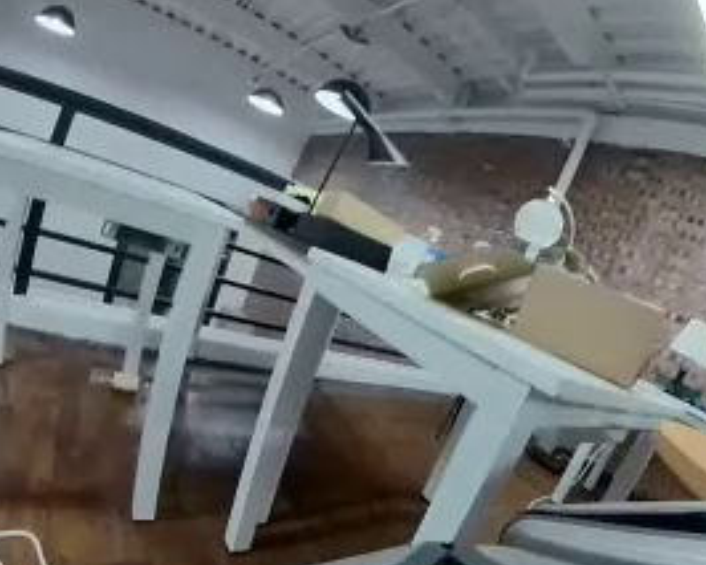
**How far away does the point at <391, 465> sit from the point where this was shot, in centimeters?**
I'd estimate 155 cm.

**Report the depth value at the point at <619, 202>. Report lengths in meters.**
The point at <619, 202> sits about 2.49 m away.

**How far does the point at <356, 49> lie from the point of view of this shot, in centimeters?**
About 458 cm.

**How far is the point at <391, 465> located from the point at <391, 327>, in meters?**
roughly 1.21 m

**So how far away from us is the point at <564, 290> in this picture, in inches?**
Close to 23 in.

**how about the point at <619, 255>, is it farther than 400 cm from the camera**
no

